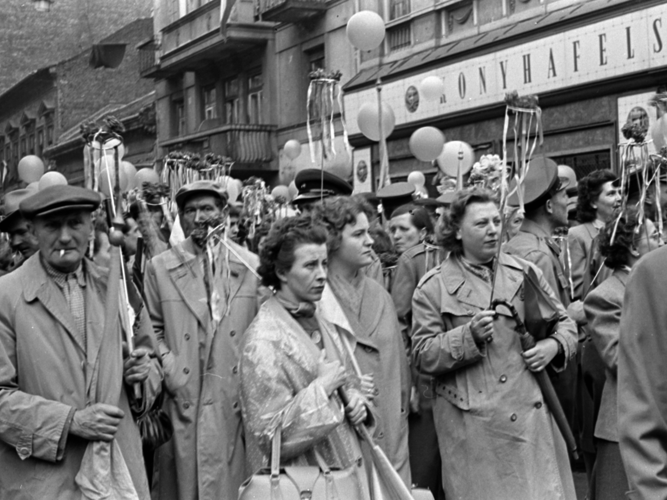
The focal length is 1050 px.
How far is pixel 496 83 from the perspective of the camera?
16.1 metres

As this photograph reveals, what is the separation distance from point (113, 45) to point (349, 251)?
30981mm

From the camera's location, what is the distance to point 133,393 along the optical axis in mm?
4309

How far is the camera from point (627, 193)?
19.0 ft

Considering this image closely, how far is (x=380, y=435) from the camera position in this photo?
16.5ft

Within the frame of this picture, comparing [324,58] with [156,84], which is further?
[156,84]

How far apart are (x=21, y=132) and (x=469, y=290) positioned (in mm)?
46592

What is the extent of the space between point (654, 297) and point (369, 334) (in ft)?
8.21

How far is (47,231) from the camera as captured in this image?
4.20m

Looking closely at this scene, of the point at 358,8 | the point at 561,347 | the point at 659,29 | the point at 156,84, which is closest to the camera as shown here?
the point at 561,347

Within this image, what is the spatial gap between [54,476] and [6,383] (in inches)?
15.5

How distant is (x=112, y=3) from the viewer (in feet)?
158

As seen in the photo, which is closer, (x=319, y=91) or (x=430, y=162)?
(x=319, y=91)

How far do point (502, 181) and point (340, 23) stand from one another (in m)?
16.6

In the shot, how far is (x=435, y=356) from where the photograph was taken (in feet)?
16.2

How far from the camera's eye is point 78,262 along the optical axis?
13.9ft

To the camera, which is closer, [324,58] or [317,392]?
[317,392]

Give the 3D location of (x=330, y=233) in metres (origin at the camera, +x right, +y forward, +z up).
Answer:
(-0.01, 5.27, 0.08)

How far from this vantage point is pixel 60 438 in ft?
12.8

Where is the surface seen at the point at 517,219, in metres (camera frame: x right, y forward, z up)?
(1.20, 6.86, 0.20)

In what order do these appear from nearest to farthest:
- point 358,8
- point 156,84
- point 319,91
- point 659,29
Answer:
point 319,91 → point 659,29 → point 358,8 → point 156,84

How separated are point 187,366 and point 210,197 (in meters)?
1.00

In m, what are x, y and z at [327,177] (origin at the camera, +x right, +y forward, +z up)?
(-0.04, 6.52, 0.45)
